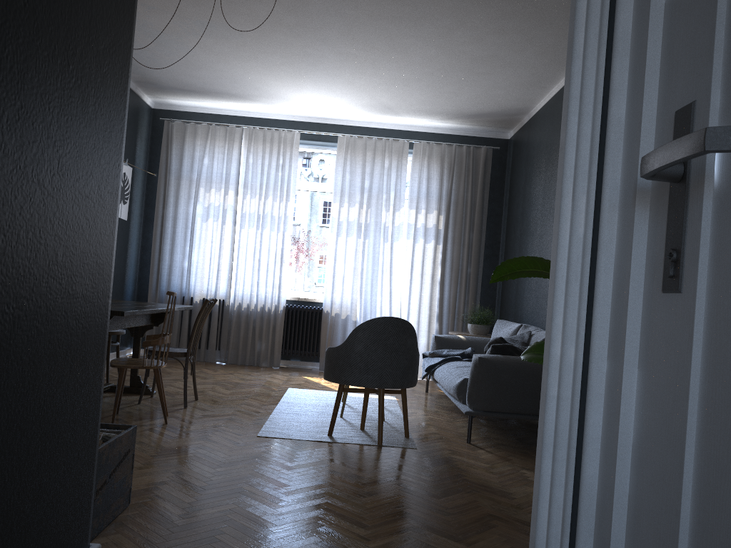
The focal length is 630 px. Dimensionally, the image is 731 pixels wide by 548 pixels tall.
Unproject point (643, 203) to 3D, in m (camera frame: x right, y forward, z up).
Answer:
(0.34, 0.78, 0.10)

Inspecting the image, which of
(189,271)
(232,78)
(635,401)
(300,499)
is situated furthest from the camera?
(189,271)

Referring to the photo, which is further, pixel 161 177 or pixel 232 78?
pixel 161 177

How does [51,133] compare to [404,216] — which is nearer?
[51,133]

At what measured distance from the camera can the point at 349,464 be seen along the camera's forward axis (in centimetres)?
345

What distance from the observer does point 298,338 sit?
7.52 metres

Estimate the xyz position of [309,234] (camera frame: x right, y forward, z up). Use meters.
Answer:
(-0.69, 7.79, 0.61)

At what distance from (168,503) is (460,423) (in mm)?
2740

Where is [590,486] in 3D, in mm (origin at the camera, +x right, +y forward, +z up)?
(291, 820, -263)

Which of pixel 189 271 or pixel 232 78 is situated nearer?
pixel 232 78

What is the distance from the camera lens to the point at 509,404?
13.7 ft

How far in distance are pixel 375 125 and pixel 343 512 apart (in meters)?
5.68

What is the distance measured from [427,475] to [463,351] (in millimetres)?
2380

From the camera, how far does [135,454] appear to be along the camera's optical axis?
10.9 feet

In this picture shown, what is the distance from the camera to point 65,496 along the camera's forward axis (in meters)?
1.78

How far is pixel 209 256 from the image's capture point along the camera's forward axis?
7412 millimetres

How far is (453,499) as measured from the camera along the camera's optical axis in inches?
118

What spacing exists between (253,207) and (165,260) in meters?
1.21

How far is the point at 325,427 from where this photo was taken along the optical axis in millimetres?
4351

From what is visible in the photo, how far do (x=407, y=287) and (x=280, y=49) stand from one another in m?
3.08

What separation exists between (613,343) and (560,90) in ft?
18.0

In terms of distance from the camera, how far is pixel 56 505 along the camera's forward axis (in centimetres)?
173

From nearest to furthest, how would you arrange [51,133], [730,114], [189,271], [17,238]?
1. [730,114]
2. [17,238]
3. [51,133]
4. [189,271]
